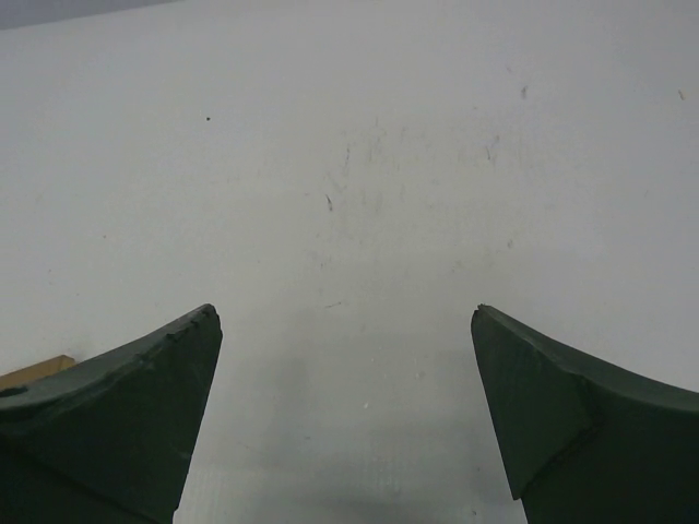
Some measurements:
Depth to the spot at pixel (572,289), please. (Unit: centimeters) Return JSON.
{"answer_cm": 20.6}
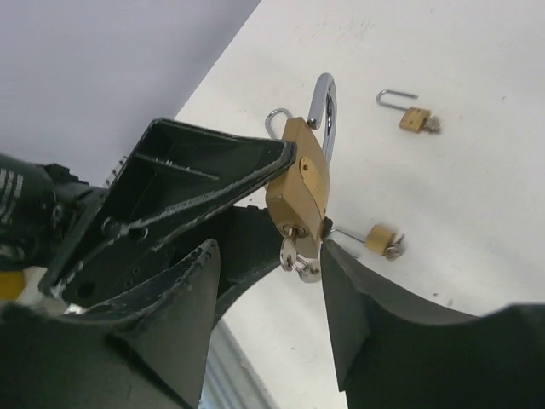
Depth to the spot at pixel (248,63), please. (Unit: centimeters) Return JSON.
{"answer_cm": 63.1}
